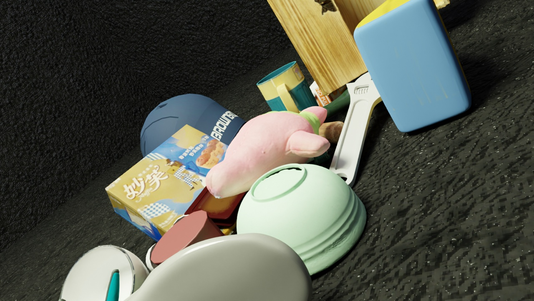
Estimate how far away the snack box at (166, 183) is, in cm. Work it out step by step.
Edges: (126, 220), (210, 136)
Real size ≈ 21.4 cm
Apparent size = √((210 − 126)² + (220 − 136)²) = 119 px
Focal length ≈ 380 px
Distance from the camera = focal length × real size / apparent size = 380 × 21.4 / 119 = 68.3 cm
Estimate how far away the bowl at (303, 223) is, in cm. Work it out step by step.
Edges: (252, 184), (355, 243)
Real size ≈ 13.2 cm
Apparent size = √((355 − 252)² + (243 − 184)²) = 119 px
Distance from the camera = focal length × real size / apparent size = 380 × 13.2 / 119 = 42.2 cm
